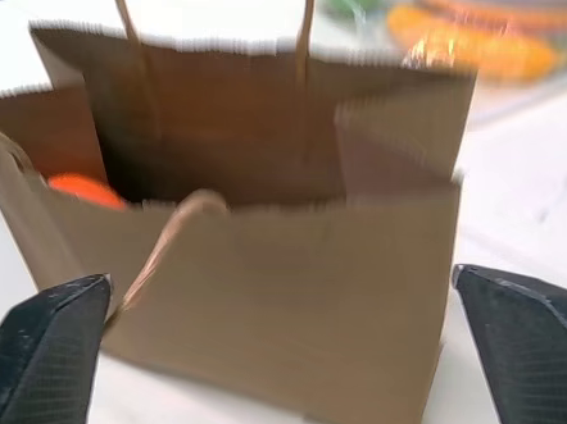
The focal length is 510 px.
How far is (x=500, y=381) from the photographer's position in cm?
8.9

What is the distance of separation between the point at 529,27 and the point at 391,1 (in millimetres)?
124

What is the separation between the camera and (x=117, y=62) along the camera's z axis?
0.780 feet

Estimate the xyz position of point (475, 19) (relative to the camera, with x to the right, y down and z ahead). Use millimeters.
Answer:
(161, -163, 446)

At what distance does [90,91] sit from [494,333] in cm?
22.6

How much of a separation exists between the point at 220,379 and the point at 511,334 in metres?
0.19

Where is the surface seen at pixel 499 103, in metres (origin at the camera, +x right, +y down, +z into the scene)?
(0.173, -0.087, 0.423)

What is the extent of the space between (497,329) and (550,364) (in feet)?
0.05

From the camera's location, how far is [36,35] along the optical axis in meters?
0.24

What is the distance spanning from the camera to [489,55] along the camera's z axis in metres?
0.44

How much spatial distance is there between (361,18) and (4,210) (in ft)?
1.33

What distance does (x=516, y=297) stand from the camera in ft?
0.28

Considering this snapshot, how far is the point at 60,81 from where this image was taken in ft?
0.79

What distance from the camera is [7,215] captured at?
0.703ft

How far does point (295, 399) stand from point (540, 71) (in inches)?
14.11

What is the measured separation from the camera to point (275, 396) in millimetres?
242

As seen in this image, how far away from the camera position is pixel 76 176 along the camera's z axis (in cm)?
24.9

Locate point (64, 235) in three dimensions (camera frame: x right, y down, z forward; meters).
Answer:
(-0.084, 0.009, 0.187)
